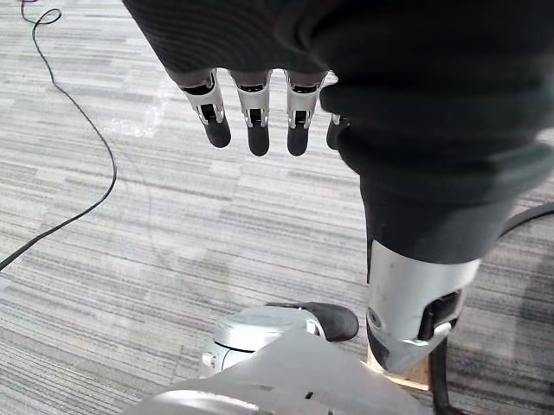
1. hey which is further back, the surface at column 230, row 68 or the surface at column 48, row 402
surface at column 48, row 402
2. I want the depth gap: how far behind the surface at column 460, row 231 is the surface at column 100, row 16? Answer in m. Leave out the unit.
0.888
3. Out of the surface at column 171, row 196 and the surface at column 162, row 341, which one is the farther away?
surface at column 171, row 196
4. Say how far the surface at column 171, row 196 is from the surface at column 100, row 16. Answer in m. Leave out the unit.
0.822
